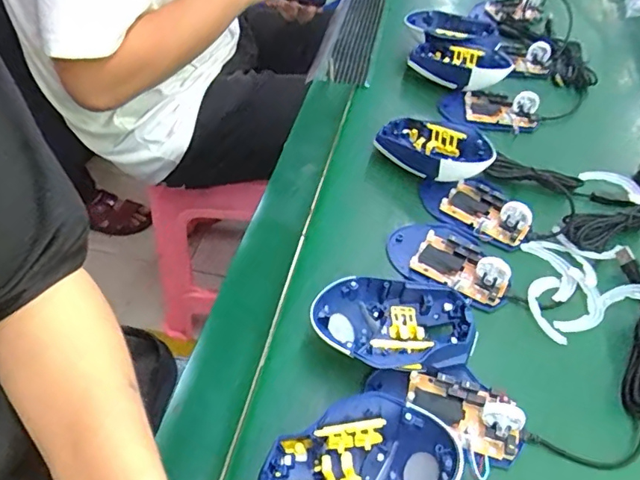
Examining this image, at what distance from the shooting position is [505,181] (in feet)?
1.653

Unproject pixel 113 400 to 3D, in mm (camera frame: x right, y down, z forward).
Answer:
(-104, 81, 254)

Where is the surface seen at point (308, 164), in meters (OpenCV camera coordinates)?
(-0.011, -0.075, 0.504)

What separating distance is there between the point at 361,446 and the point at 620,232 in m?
0.320

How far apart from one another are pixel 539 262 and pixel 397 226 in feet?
0.423

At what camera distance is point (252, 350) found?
417 millimetres

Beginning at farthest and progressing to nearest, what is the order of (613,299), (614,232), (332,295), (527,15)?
1. (527,15)
2. (614,232)
3. (613,299)
4. (332,295)

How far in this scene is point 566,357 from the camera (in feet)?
1.284

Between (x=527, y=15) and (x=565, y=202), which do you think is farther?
(x=527, y=15)

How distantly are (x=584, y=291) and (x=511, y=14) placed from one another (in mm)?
451

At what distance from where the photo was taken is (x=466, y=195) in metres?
0.486

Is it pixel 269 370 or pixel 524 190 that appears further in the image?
pixel 524 190

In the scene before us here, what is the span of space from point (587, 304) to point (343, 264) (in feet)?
0.682

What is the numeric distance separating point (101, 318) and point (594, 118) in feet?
1.853

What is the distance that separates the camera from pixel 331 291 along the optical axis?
377mm

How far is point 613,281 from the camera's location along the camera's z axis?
17.29 inches

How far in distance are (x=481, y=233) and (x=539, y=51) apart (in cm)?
30.1

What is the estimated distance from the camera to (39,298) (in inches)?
11.97

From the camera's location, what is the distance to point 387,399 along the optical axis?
0.320 m

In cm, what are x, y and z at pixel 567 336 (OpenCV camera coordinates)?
(19.7, 7.7, 39.5)

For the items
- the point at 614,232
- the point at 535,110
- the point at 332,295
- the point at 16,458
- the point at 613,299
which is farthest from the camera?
the point at 535,110

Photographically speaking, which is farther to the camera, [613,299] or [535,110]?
[535,110]

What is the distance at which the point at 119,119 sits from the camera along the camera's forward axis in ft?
2.386
